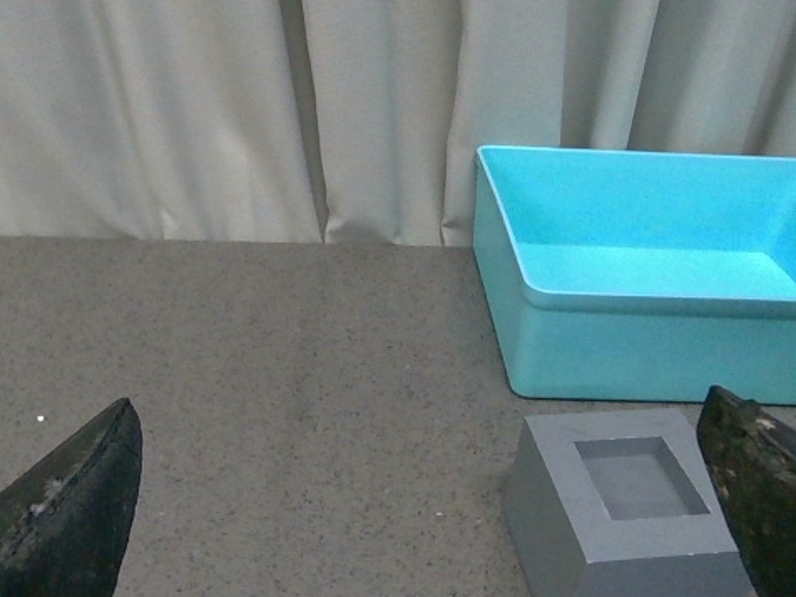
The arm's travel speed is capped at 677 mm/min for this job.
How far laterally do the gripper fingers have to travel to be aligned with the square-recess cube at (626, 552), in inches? right by 4.4 in
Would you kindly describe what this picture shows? A teal rectangular bin and a grey block with a square recess sit on a speckled grey-brown surface in front of a pale curtain, with dark gripper fingers at the edges.
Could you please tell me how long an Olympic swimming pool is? An Olympic swimming pool is 50 metres long.
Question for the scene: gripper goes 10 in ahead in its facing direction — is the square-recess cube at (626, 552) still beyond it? nope
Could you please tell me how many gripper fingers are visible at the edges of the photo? There are two gripper fingers visible.
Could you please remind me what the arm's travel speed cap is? 677 mm/min
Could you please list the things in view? In view are a teal bin, a grey block with a square recess, a pale curtain, a speckled surface and two dark gripper fingers.
